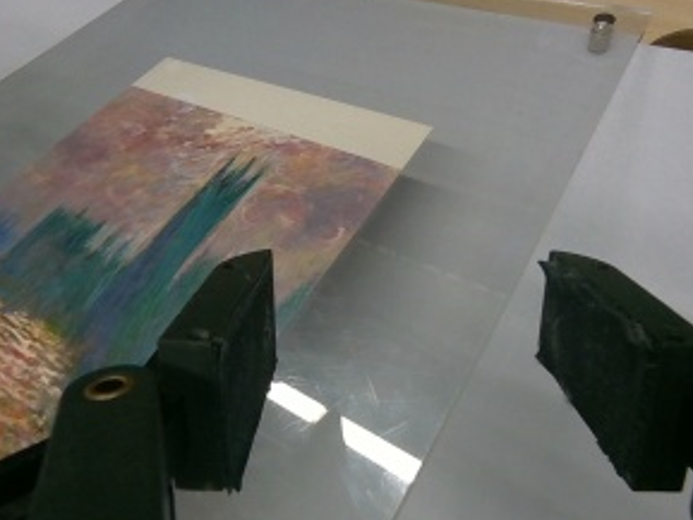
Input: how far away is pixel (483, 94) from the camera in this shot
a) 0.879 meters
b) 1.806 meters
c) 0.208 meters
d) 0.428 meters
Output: c
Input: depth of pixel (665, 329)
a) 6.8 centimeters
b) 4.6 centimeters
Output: a
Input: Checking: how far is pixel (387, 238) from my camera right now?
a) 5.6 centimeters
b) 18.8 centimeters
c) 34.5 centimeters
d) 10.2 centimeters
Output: b
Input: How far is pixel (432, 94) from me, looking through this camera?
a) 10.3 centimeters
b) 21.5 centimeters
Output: b
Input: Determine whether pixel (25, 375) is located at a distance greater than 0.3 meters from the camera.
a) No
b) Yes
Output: a
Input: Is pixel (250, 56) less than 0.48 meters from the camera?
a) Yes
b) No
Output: a
